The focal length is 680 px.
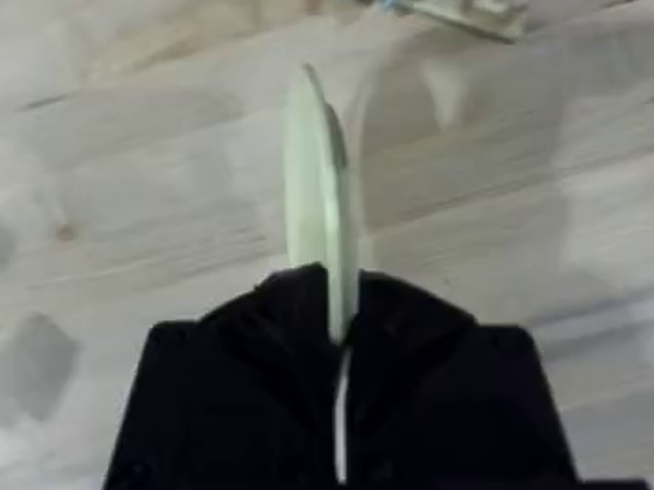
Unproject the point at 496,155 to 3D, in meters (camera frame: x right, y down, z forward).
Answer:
(0.105, -0.056, 0.422)

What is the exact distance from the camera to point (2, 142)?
0.448m

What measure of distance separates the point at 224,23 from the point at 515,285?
0.809 ft

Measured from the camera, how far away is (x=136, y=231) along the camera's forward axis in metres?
0.448

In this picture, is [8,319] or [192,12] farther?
[8,319]

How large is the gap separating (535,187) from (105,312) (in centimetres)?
29.1

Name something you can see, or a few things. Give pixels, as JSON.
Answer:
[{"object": "plate", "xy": [321, 211]}]

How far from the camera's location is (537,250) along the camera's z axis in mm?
428

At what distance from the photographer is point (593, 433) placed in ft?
1.447

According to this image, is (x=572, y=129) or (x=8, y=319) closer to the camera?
(x=572, y=129)

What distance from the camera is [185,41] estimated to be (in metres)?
0.428

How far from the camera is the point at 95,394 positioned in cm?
46.7

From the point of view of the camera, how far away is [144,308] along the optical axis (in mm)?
452

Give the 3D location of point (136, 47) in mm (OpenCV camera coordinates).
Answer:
(-120, -125, 432)

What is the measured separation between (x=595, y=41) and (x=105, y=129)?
310 millimetres

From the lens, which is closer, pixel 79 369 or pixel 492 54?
pixel 492 54

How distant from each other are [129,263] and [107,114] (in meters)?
0.098

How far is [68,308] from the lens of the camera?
18.04 inches
